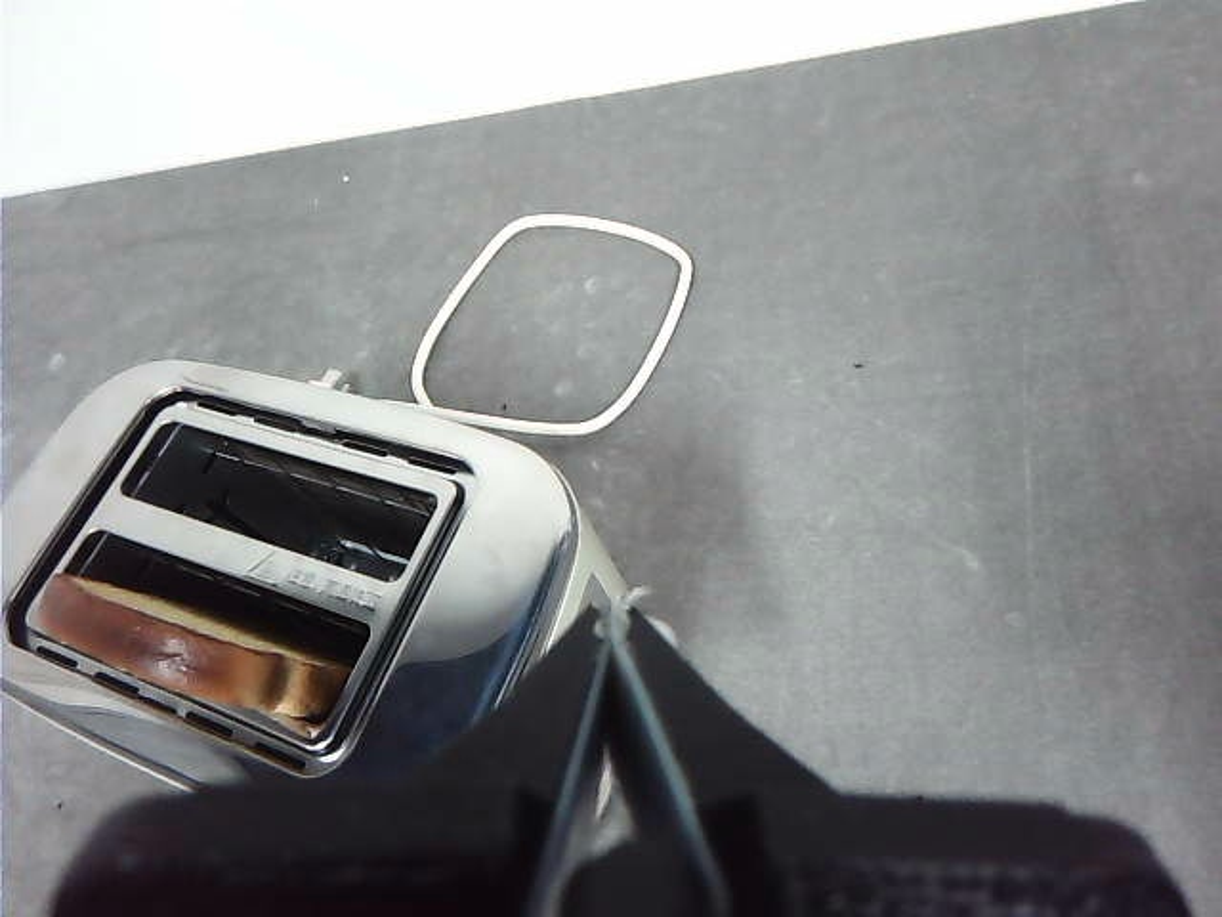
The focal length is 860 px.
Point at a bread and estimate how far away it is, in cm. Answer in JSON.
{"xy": [159, 640], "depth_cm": 27.8}
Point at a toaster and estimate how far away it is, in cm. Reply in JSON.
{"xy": [384, 535], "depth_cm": 36.4}
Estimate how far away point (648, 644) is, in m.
0.11
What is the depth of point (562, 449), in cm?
53.8
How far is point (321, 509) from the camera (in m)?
0.38
